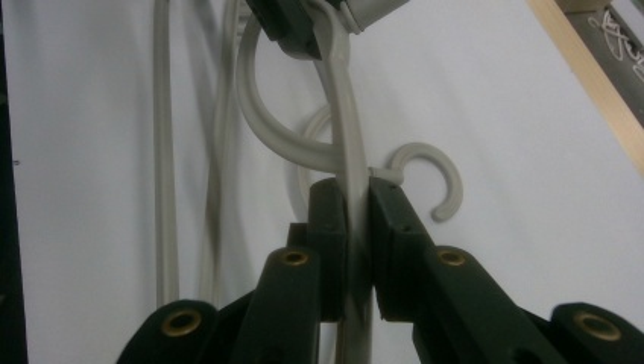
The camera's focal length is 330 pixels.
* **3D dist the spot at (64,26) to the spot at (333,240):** 10 in
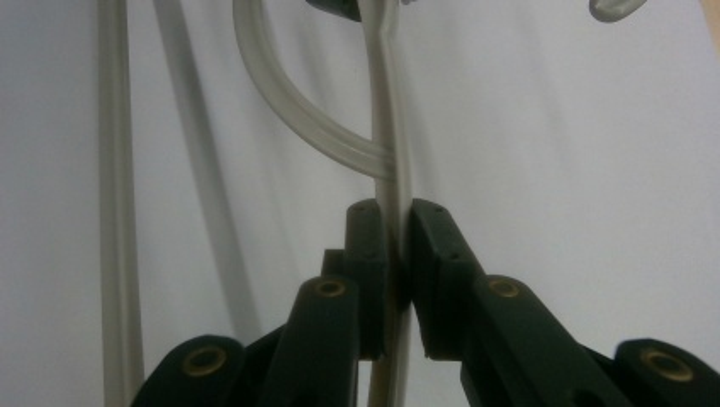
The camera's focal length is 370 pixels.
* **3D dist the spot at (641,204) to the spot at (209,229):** 10 in
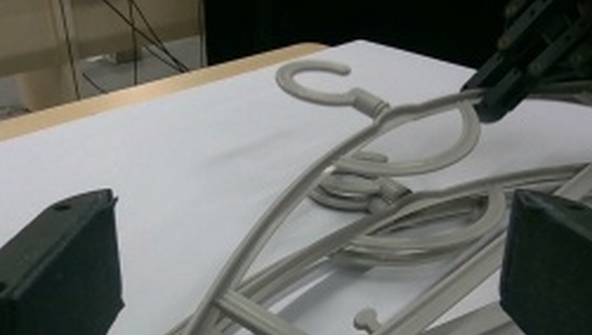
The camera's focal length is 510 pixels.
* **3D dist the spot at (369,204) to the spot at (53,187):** 9 in
